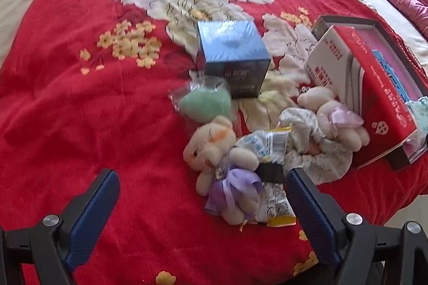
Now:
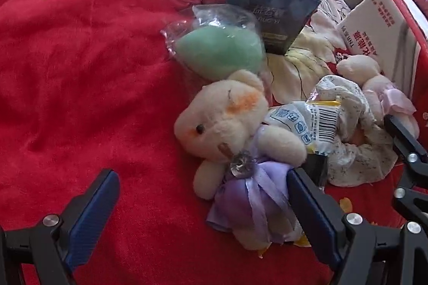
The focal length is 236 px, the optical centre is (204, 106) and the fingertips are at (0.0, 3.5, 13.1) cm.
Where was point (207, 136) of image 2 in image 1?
[199, 157]
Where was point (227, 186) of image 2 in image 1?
[213, 185]
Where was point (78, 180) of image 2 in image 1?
[126, 189]
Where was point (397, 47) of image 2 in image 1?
[346, 75]
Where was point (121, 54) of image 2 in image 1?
[145, 112]
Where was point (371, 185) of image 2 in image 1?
[330, 183]
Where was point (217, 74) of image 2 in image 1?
[204, 119]
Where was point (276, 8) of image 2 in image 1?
[241, 70]
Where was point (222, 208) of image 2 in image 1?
[212, 199]
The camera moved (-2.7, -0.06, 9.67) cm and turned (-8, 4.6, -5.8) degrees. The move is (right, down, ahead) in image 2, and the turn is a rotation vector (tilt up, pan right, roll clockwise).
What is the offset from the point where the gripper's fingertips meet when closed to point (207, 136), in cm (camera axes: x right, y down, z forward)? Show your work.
In image 1: (199, 157)
Lens distortion: small
Without the rotation = (199, 157) rotated by (8, -4.6, 5.8) degrees = (177, 122)
Parallax in x = 177 - 207 = -30 px
Pixels from centre = 177 - 204 = -27 px
Depth = (focal length · move right - pixels from centre · move ahead) / parallax = (236 · (-2.7) - (-27) · 9.67) / (-30) = (-637.2 - (-261.09)) / (-30) = -376.11 / (-30) = 12.5 cm
Right of the camera = (x - centre x) · depth / focal length = (207 - 204) · 12.5 / 236 = 0.2 cm
Down from the camera = (y - centre y) · depth / focal length = (136 - 106) · 12.5 / 236 = 1.6 cm
Offset = (right, down, depth) - fingertips = (0.2, 1.6, 12.5) - (0.0, 3.5, 13.1) = (0.2, -1.9, -0.6) cm
Between the fingers? no
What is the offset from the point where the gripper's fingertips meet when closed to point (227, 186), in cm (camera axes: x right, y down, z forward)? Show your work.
In image 1: (213, 185)
Lens distortion: small
Without the rotation = (213, 185) rotated by (8, -4.6, 5.8) degrees = (188, 149)
Parallax in x = 188 - 227 = -39 px
Pixels from centre = 188 - 204 = -16 px
Depth = (focal length · move right - pixels from centre · move ahead) / parallax = (236 · (-2.7) - (-16) · 9.67) / (-39) = (-637.2 - (-154.72)) / (-39) = -482.48 / (-39) = 12.4 cm
Right of the camera ≈ 1.2 cm
Down from the camera ≈ 4.4 cm
Offset = (right, down, depth) - fingertips = (1.2, 4.4, 12.4) - (0.0, 3.5, 13.1) = (1.2, 0.9, -0.7) cm
Between the fingers? yes
